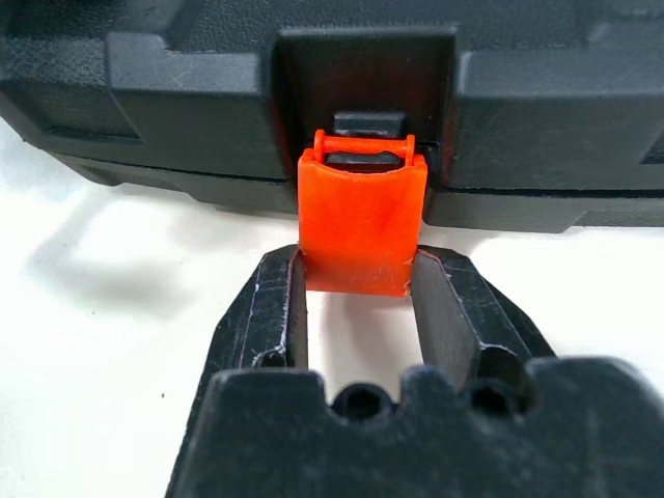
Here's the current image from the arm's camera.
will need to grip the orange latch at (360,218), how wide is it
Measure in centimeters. 2.8
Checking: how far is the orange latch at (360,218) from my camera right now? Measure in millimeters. 96
